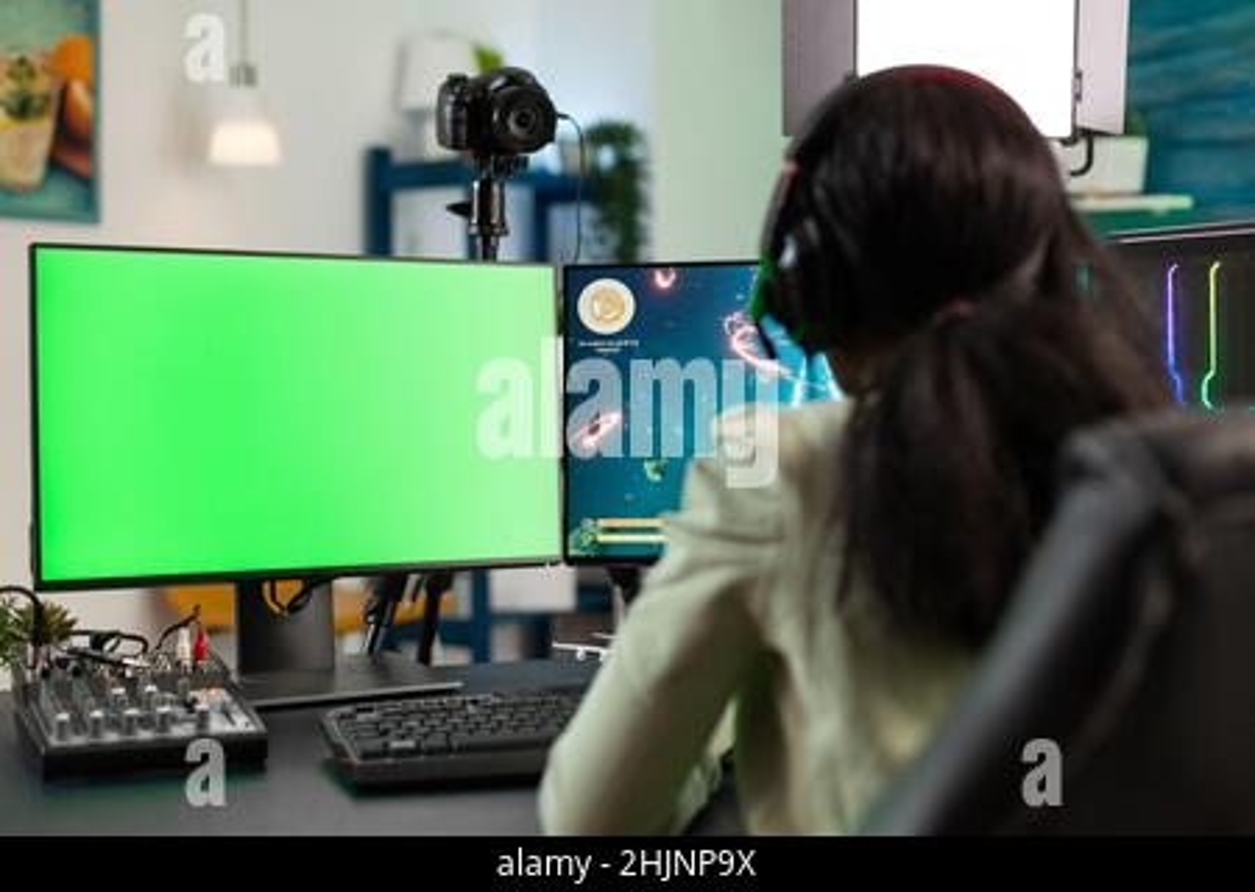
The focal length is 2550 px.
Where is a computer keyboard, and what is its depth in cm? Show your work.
Pixel: (450, 737)
Edge pixels: (333, 751), (564, 726)
Apparent size = √((564 − 333)² + (751 − 726)²) = 232 px
Physical size ≈ 22.0 cm
Depth = focal length × physical size / apparent size = 2550 × 22.0 / 232 = 241.8 cm
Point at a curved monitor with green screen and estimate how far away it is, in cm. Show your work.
Pixel: (288, 413)
Edge pixels: (37, 413), (556, 419)
Apparent size = √((556 − 37)² + (419 − 413)²) = 519 px
Physical size ≈ 55.7 cm
Depth = focal length × physical size / apparent size = 2550 × 55.7 / 519 = 273.7 cm
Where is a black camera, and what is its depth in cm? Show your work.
Pixel: (495, 115)
Edge pixels: (436, 112), (556, 115)
Apparent size = √((556 − 436)² + (115 − 112)²) = 120 px
Physical size ≈ 14.6 cm
Depth = focal length × physical size / apparent size = 2550 × 14.6 / 120 = 310.2 cm
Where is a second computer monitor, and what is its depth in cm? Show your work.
Pixel: (659, 391)
Edge pixels: (575, 561), (726, 263)
Apparent size = √((726 − 575)² + (561 − 263)²) = 334 px
Physical size ≈ 37.9 cm
Depth = focal length × physical size / apparent size = 2550 × 37.9 / 334 = 289.4 cm
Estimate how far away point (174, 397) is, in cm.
268.4
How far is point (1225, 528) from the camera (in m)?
1.724
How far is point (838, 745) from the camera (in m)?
1.980
